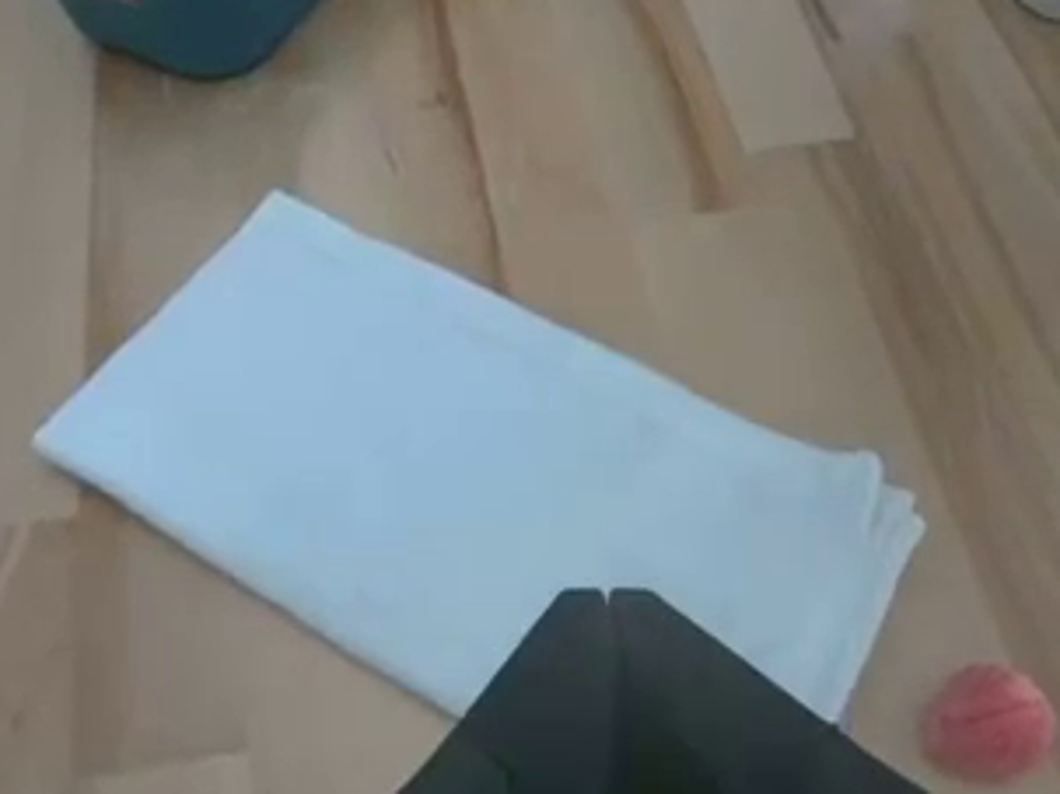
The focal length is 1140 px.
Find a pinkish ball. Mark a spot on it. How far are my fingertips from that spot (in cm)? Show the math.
Where the fingertips would meet: pixel (624, 623), depth ~ 10.9 cm
Pinkish ball: pixel (991, 718), depth ~ 27.4 cm
Ahead = object depth - fingertip depth = 27.4 - 10.9 = 16.5 cm
Right of the fingertips ~ 10.5 cm
Down from the fingertips ~ 5.1 cm
Total distance = sqrt(ahead**2 + right**2 + down**2) = sqrt(16.5**2 + 10.5**2 + 5.1**2) = 20.2 cm
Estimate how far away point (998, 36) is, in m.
0.433
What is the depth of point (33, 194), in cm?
40.4
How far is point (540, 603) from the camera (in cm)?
30.7
